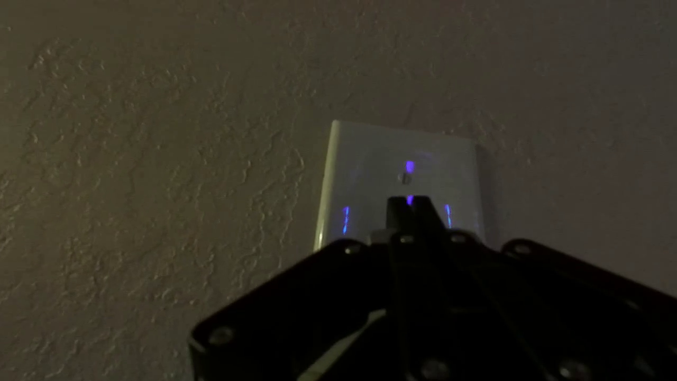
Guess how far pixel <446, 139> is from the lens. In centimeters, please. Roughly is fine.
21
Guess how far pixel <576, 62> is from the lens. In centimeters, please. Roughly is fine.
26
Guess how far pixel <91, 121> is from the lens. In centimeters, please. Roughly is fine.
20
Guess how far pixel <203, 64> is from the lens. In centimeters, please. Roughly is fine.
23
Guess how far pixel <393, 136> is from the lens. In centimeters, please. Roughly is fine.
21
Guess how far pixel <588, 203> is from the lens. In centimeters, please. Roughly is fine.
20
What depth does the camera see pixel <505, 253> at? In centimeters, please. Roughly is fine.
12
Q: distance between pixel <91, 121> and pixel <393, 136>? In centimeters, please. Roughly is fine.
16
